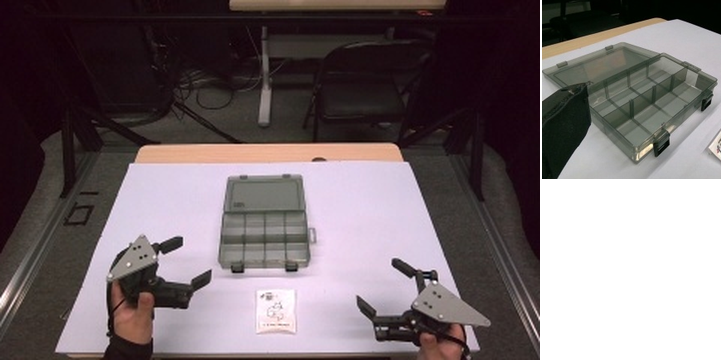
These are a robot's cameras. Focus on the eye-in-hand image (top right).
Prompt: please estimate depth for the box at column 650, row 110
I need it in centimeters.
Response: 30.0 centimeters.

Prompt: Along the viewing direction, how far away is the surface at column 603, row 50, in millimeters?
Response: 449 millimeters.

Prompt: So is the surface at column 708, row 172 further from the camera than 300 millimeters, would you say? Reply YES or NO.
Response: NO.

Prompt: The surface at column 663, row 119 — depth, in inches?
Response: 11.2 inches.

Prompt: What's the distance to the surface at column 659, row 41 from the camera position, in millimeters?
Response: 513 millimeters.

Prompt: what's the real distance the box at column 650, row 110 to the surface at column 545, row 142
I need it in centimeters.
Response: 24.6 centimeters.

